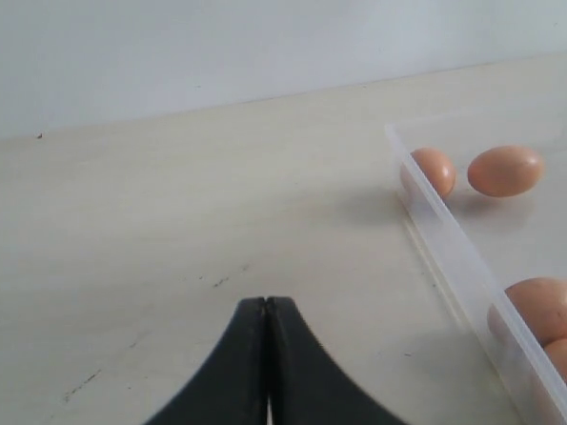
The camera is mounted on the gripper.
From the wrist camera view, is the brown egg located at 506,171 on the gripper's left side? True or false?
false

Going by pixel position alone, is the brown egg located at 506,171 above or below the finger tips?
above

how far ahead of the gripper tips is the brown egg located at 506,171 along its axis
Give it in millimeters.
~265 mm

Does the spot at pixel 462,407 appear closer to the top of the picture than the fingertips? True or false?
false

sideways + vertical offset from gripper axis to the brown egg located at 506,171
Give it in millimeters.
195 mm to the right, 34 mm down

